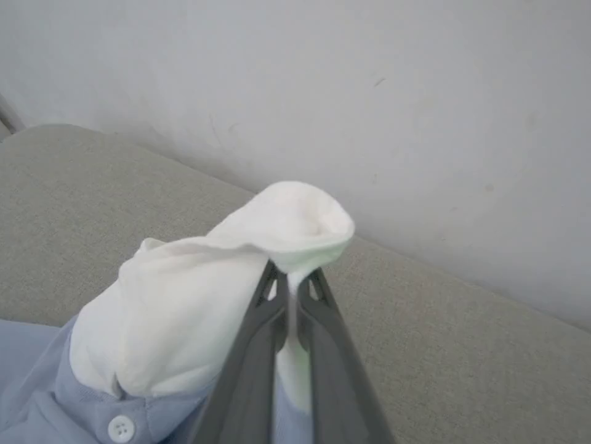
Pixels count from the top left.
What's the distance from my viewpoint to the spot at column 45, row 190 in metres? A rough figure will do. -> 0.36m.
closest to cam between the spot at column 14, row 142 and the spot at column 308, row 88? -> The spot at column 308, row 88.
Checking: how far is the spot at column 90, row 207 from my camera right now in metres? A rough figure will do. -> 0.35m.
